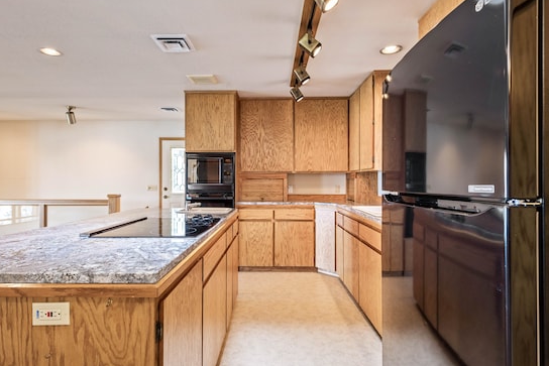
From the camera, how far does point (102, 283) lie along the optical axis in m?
0.78

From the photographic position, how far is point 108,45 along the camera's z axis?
7.96ft

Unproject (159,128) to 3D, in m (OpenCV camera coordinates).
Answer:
(-2.19, -1.03, 5.66)

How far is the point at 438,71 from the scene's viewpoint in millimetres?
841

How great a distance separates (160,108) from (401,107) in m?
4.34

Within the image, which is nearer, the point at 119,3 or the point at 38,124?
the point at 119,3

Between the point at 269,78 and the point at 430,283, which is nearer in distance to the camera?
the point at 430,283

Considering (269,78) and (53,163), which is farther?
(53,163)

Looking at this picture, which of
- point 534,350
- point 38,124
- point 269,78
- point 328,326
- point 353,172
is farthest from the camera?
point 38,124

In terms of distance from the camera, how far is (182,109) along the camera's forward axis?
4.77m

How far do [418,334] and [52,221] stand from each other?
6.45 metres

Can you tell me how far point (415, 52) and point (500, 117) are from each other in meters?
0.43

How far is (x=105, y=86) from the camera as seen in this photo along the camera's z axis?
352 cm

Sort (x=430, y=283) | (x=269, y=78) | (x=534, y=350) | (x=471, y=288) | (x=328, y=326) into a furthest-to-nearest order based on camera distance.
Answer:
1. (x=269, y=78)
2. (x=328, y=326)
3. (x=430, y=283)
4. (x=471, y=288)
5. (x=534, y=350)

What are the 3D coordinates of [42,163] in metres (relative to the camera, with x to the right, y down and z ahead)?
(-4.41, -0.36, 5.57)

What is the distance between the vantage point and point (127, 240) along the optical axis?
3.89 ft

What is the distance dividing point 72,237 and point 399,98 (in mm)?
1414

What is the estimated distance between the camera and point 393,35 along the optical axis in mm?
2302

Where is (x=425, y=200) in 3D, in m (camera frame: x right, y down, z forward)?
(0.45, 0.05, 0.92)

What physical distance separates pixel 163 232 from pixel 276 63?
2028 mm

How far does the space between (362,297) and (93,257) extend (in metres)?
2.16

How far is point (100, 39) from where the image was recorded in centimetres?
232

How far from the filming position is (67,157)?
5.59m
